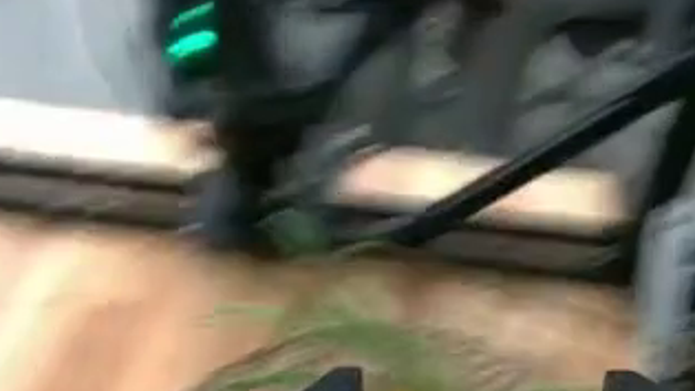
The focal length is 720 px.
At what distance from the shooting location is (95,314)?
0.637 meters

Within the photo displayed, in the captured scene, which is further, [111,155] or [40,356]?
[111,155]

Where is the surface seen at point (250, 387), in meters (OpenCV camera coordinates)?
(-0.076, 0.153, 0.567)

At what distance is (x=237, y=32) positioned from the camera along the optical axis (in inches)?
22.59

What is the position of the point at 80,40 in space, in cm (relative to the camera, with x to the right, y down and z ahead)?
(-102.1, -58.6, 298.5)

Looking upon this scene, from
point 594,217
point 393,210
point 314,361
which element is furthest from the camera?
point 594,217

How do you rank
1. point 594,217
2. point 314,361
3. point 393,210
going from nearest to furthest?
point 314,361, point 393,210, point 594,217

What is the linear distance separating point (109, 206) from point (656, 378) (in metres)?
0.544

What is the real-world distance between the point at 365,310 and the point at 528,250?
0.177m

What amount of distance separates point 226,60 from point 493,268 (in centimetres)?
31.4

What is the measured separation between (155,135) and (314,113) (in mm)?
298

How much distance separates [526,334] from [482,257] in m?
0.097

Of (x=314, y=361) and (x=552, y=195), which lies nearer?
(x=314, y=361)

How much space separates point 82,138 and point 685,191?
0.631m

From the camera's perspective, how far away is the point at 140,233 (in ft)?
2.380

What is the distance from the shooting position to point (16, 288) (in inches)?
25.96

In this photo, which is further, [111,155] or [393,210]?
[111,155]

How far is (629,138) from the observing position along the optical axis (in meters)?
0.574

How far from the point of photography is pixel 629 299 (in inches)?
26.26

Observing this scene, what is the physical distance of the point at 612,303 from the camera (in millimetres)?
661

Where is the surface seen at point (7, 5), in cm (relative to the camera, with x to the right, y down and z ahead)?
(-136.8, -75.8, 318.1)

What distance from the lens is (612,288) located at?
0.677 meters

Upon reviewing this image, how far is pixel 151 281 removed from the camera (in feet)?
2.203
